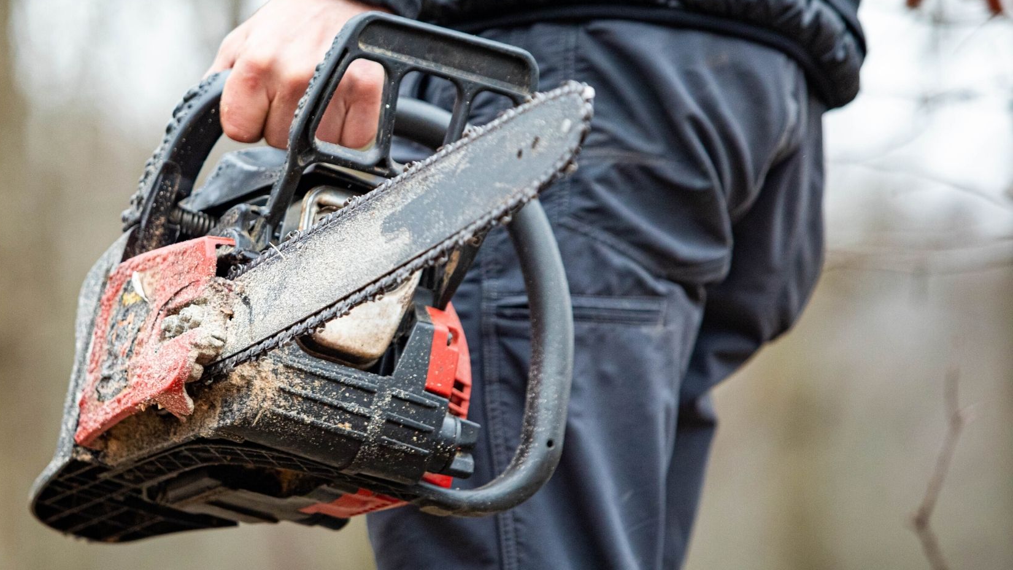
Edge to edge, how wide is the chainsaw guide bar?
2.0 in

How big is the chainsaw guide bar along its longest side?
9.9 in

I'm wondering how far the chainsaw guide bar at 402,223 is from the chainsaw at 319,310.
2.7 in

